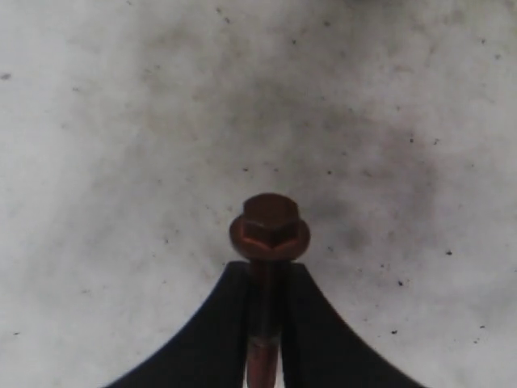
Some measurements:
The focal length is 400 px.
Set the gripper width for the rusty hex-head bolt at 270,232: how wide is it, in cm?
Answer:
It measures about 1.8 cm.
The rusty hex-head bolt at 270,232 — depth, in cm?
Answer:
8.8 cm or so.
